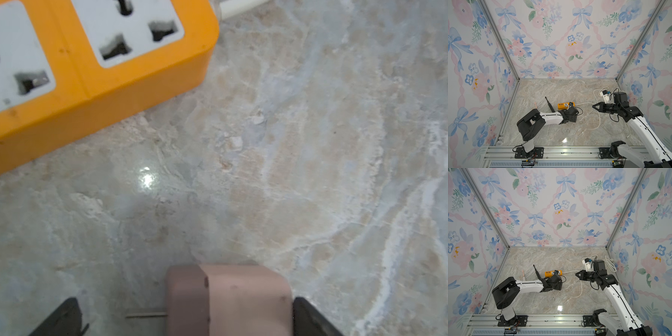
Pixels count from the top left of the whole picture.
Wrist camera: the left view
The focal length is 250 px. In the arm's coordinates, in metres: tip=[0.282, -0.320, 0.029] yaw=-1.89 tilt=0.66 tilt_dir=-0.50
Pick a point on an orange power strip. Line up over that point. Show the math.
Orange power strip: pixel (18, 64)
Where the gripper would land: (181, 293)
Error right in the picture ≈ -0.060 m
Error up in the picture ≈ 0.079 m
Picture right, in the arm's axes = (cos(yaw), sin(yaw)) = (cos(-1.89), sin(-1.89)) = (-0.314, -0.949)
Picture up, in the arm's axes = (-sin(yaw), cos(yaw)) = (0.949, -0.314)
Move = error right * picture right + error up * picture up = -0.060 * (-0.314, -0.949) + 0.079 * (0.949, -0.314) = (0.094, 0.032) m
Target = tip + move = (0.282, -0.320) + (0.094, 0.032) = (0.376, -0.288) m
Length of the move = sqrt(0.094^2 + 0.032^2) = 0.099 m
Already lined up (within 0.02 m)? 0.099 >= 0.02, so no
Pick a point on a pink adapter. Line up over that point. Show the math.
Pink adapter: pixel (233, 325)
Where the gripper would land: (181, 293)
Error right in the picture ≈ 0.015 m
Error up in the picture ≈ -0.004 m
Picture right, in the arm's axes = (cos(yaw), sin(yaw)) = (cos(-1.89), sin(-1.89)) = (-0.314, -0.949)
Picture up, in the arm's axes = (-sin(yaw), cos(yaw)) = (0.949, -0.314)
Move = error right * picture right + error up * picture up = 0.015 * (-0.314, -0.949) + (-0.004) * (0.949, -0.314) = (-0.009, -0.013) m
Target = tip + move = (0.282, -0.320) + (-0.009, -0.013) = (0.273, -0.333) m
Length of the move = sqrt((-0.009)^2 + (-0.013)^2) = 0.016 m
Already lined up (within 0.02 m)? 0.016 < 0.02, so yes
